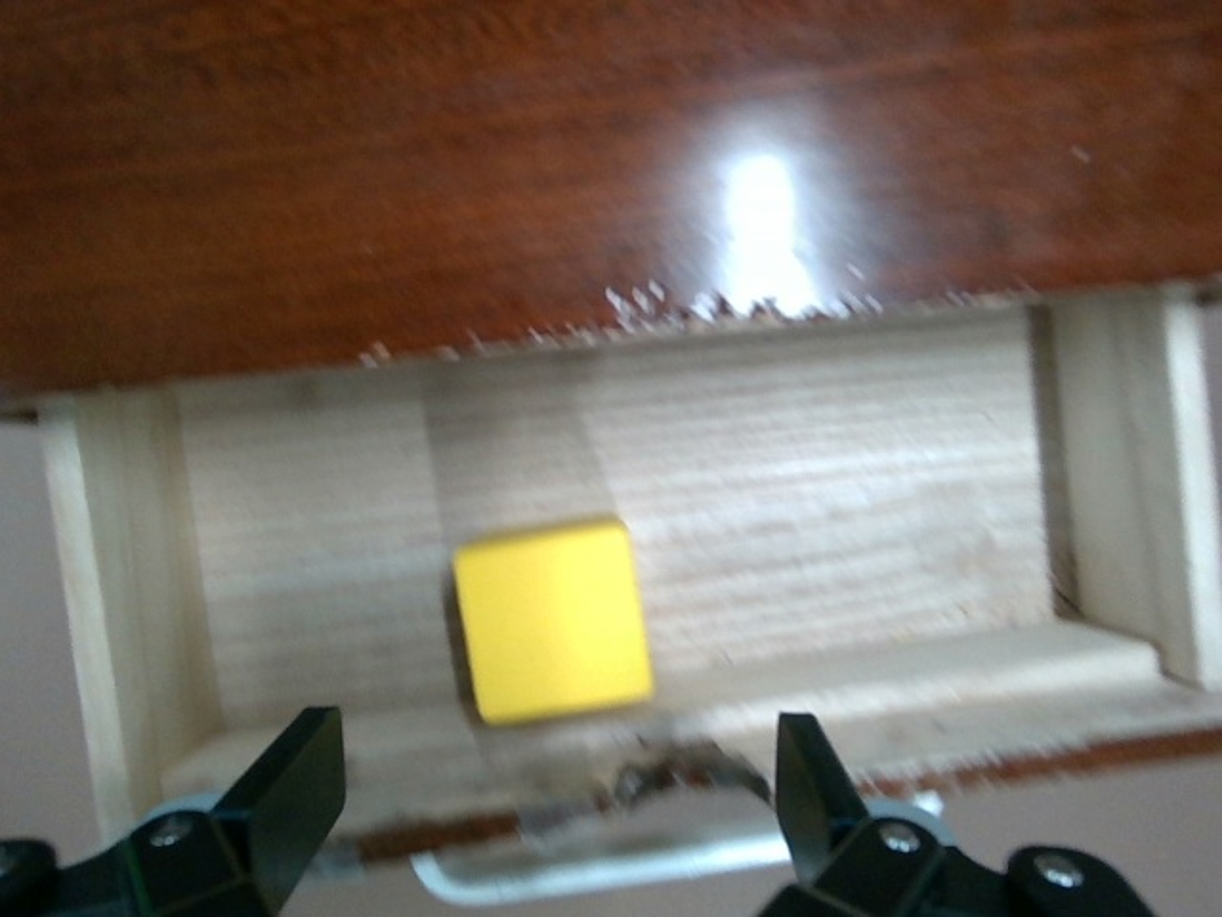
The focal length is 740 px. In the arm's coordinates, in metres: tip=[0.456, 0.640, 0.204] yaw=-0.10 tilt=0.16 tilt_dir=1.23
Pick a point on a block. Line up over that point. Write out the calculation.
Block: at (548, 597)
Spot straight below the gripper: (570, 681)
Offset right in the image ≈ -0.005 m
Offset up in the image ≈ 0.024 m
Image right, in the arm's axes = (cos(yaw), sin(yaw)) = (cos(-0.10), sin(-0.10)) = (0.995, -0.100)
Image up, in the arm's axes = (-sin(yaw), cos(yaw)) = (0.100, 0.995)
Move = offset right × image right + offset up × image up = -0.005 × (0.995, -0.100) + 0.024 × (0.100, 0.995) = (-0.003, 0.024) m
New position = tip + move = (0.456, 0.640) + (-0.003, 0.024) = (0.453, 0.664) m
Distance to move = √((-0.003)² + 0.024²) = 0.024 m
Lined up already (within 0.02 m)? 0.024 ≥ 0.02, so no
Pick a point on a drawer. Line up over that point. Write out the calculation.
Drawer: at (927, 530)
Spot straight below the gripper: (570, 681)
Offset right in the image ≈ 0.125 m
Offset up in the image ≈ 0.037 m
Image right, in the arm's axes = (cos(yaw), sin(yaw)) = (cos(-0.10), sin(-0.10)) = (0.995, -0.100)
Image up, in the arm's axes = (-sin(yaw), cos(yaw)) = (0.100, 0.995)
Move = offset right × image right + offset up × image up = 0.125 × (0.995, -0.100) + 0.037 × (0.100, 0.995) = (0.128, 0.024) m
New position = tip + move = (0.456, 0.640) + (0.128, 0.024) = (0.584, 0.664) m
Distance to move = √(0.128² + 0.024²) = 0.130 m
Lined up already (within 0.02 m)? 0.130 ≥ 0.02, so no
